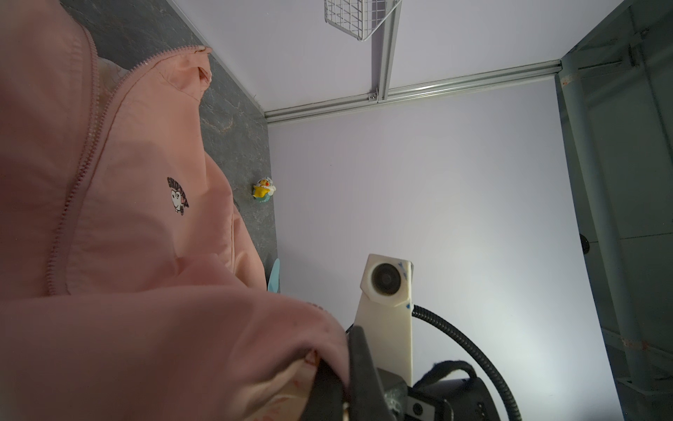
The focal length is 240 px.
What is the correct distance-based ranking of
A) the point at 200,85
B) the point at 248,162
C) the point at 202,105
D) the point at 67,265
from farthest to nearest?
the point at 248,162 → the point at 202,105 → the point at 200,85 → the point at 67,265

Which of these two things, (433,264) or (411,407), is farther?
(433,264)

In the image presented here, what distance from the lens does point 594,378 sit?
2.199ft

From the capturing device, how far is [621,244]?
1.712m

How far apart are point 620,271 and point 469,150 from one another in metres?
1.956

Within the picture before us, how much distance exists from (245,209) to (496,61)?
31.84 inches

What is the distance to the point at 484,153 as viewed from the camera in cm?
75.2

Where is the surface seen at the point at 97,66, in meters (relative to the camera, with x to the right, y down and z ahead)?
(-0.217, -0.117, 0.210)

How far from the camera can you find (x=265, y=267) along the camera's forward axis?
62.7 centimetres

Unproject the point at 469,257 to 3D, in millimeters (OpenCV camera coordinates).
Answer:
(399, 146, 733)

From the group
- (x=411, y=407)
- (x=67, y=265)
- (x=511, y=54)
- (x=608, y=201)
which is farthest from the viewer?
(x=608, y=201)

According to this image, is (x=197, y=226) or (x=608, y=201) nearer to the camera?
(x=197, y=226)

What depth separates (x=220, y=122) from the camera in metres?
0.495

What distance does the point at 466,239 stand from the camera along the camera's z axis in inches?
29.03

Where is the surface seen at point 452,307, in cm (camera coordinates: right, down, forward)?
(34.3, 28.8, 72.6)

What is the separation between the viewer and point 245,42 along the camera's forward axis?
52.5 centimetres

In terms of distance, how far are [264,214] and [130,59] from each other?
16.28 inches

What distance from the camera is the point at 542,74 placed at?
29.03 inches

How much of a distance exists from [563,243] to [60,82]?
3.431 feet

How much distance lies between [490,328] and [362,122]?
718 mm

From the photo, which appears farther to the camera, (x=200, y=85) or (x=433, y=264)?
(x=433, y=264)

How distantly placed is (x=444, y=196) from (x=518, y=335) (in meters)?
0.438

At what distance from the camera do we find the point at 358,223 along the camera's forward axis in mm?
772
